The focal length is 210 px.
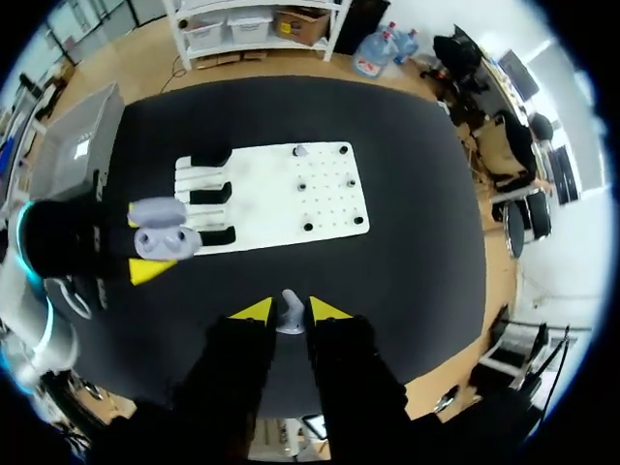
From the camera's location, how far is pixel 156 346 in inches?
9.54

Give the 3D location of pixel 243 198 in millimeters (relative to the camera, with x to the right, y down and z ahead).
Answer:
(-80, -41, 291)

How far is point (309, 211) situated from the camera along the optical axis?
30.2 cm

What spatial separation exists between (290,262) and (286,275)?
0.021 m

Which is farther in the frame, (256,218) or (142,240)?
(256,218)

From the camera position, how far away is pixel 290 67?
4.109ft

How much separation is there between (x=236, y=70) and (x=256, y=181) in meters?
1.504

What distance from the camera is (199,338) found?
25.9 centimetres

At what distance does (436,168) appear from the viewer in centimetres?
36.3

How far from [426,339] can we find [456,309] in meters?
0.104

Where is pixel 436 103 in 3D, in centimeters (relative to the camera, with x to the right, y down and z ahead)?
(39.4, -35.1, 40.6)

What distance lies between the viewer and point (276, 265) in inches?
11.47

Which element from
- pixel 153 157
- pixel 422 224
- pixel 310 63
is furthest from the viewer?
pixel 310 63

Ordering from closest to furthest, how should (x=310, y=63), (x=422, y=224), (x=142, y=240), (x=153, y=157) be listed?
(x=142, y=240)
(x=153, y=157)
(x=422, y=224)
(x=310, y=63)

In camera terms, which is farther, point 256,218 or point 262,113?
point 262,113

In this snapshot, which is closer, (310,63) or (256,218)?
(256,218)

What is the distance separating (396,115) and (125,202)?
57.1 cm

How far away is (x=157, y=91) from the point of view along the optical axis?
42.58 inches

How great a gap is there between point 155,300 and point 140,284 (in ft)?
0.126

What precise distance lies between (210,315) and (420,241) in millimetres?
378

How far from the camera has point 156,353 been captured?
0.240 m

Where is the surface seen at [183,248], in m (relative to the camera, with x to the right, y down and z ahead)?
(-0.077, 0.015, 0.121)

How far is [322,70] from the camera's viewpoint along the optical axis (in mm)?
1286
